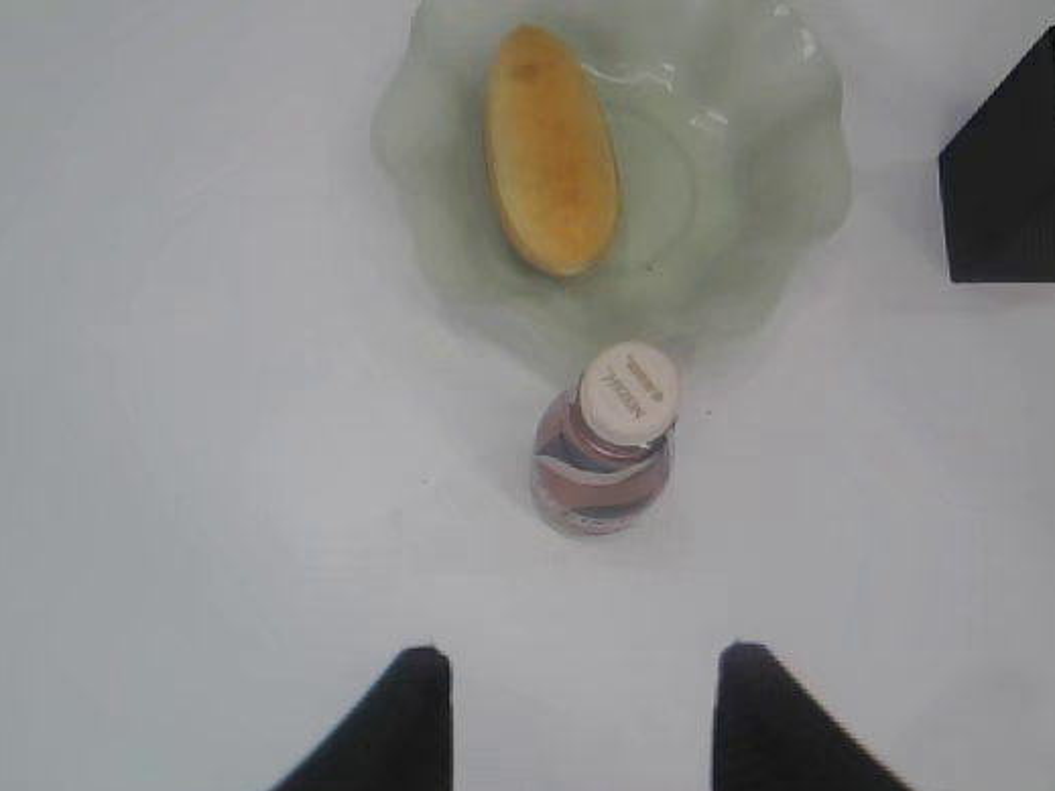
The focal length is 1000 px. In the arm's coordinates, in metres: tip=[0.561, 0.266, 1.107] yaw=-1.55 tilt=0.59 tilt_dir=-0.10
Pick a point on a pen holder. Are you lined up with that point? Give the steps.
Pen holder: pixel (1027, 218)
Spot straight below the gripper: (513, 689)
Gap right in the image ≈ 0.220 m
Gap up in the image ≈ 0.205 m
Image right, in the arm's axes = (cos(yaw), sin(yaw)) = (cos(-1.55), sin(-1.55)) = (0.021, -1.000)
Image up, in the arm's axes = (-sin(yaw), cos(yaw)) = (1.000, 0.021)
Move = gap right × image right + gap up × image up = 0.220 × (0.021, -1.000) + 0.205 × (1.000, 0.021) = (0.210, -0.216) m
New position = tip + move = (0.561, 0.266) + (0.210, -0.216) = (0.771, 0.050) m
Length of the move = √(0.210² + (-0.216)²) = 0.301 m
Lined up (within 0.02 m)? 0.301 ≥ 0.02, so no
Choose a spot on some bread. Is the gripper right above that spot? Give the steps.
Bread: pixel (553, 173)
Spot straight below the gripper: (513, 689)
Gap right in the image ≈ 0.012 m
Gap up in the image ≈ 0.222 m
Image right, in the arm's axes = (cos(yaw), sin(yaw)) = (cos(-1.55), sin(-1.55)) = (0.021, -1.000)
Image up, in the arm's axes = (-sin(yaw), cos(yaw)) = (1.000, 0.021)
Move = gap right × image right + gap up × image up = 0.012 × (0.021, -1.000) + 0.222 × (1.000, 0.021) = (0.222, -0.007) m
New position = tip + move = (0.561, 0.266) + (0.222, -0.007) = (0.783, 0.259) m
Length of the move = √(0.222² + (-0.007)²) = 0.222 m
Lined up (within 0.02 m)? 0.222 ≥ 0.02, so no
